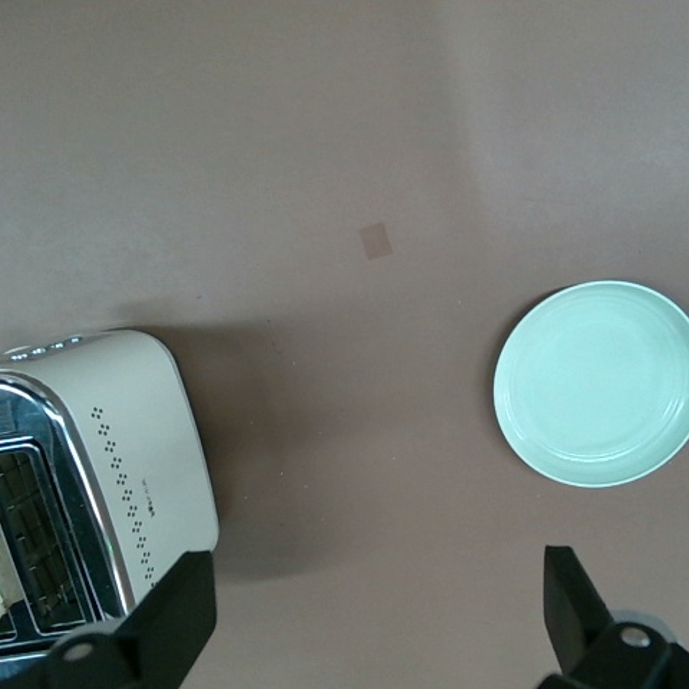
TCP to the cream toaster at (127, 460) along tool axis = 25.2 cm
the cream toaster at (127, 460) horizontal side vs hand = Left
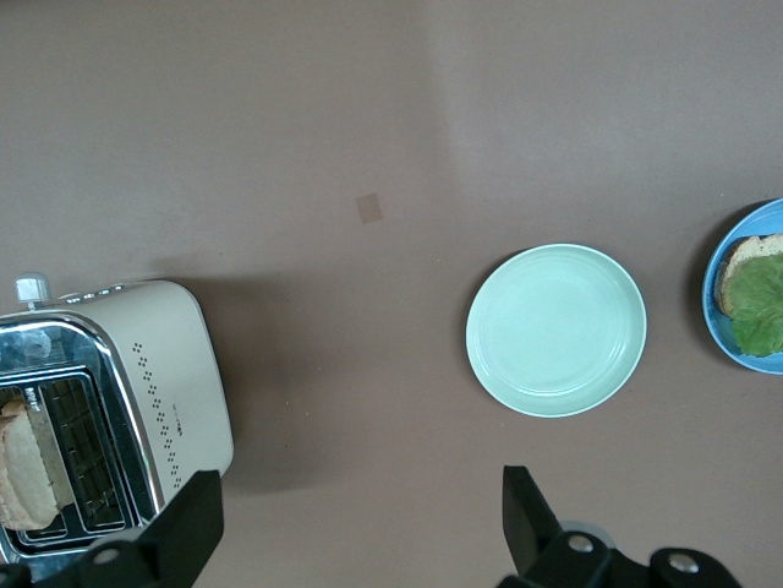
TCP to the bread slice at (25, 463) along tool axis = 20.0 cm
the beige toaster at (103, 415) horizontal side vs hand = Left
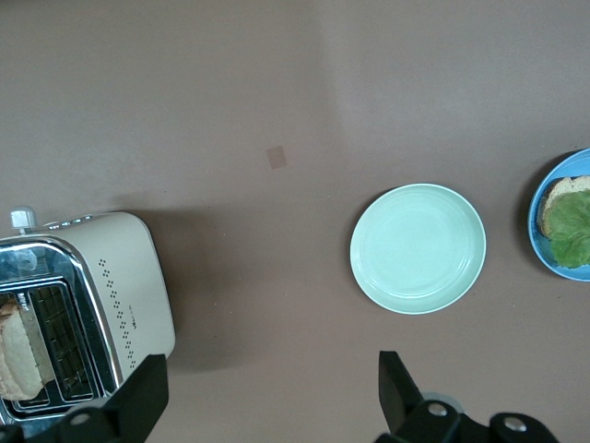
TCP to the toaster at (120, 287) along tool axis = 26.6 cm
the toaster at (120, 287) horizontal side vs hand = Left
